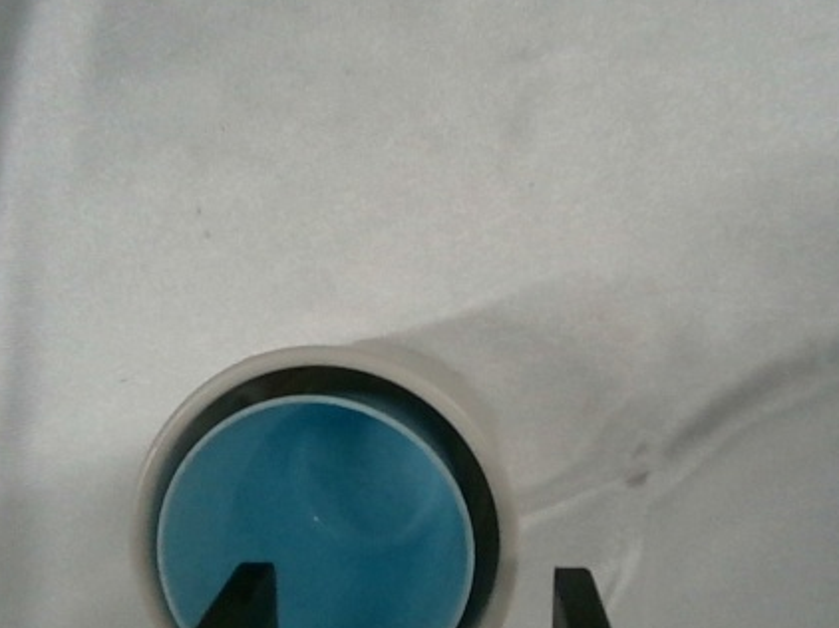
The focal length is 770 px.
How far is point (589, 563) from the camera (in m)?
0.27
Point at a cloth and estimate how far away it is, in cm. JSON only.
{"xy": [696, 144], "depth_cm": 25.8}
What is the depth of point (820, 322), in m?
0.26
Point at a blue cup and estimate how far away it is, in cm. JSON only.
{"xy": [333, 464], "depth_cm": 26.3}
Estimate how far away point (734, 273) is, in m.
0.26
